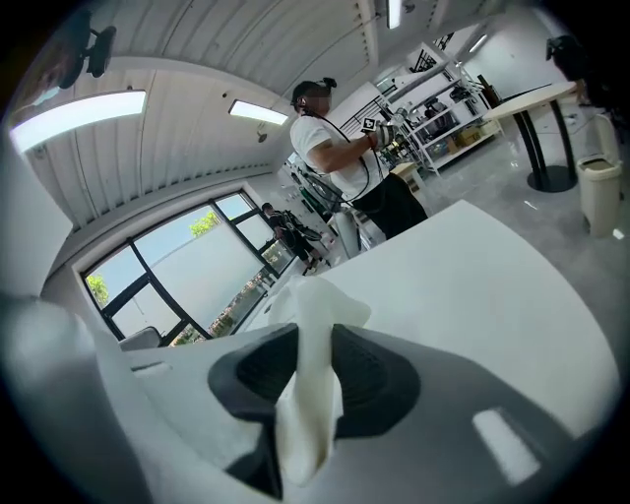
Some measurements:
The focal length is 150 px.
(1) Is the spot at 195,278 in front of the spot at 255,209, as seen from the camera? Reply YES or NO.
Solution: YES.
(2) Estimate the distance between the camera and the spot at 437,164. Answer in a sentence.
Solution: The spot at 437,164 sits about 6.7 ft away.
(3) How distant is the spot at 250,180 from the spot at 255,209? Answer in a sentence.
Solution: I get 2.1 ft.
(4) Estimate the distance between the camera and the spot at 368,155. Answer in a sentence.
Solution: Its depth is about 2.2 ft.
(5) Are the camera and the spot at 310,263 less than 6 ft apart? Reply YES or NO.
Solution: NO.
(6) How far off is the spot at 443,191 from whoever took this picture? Answer in a sentence.
Solution: That's 5.4 ft.
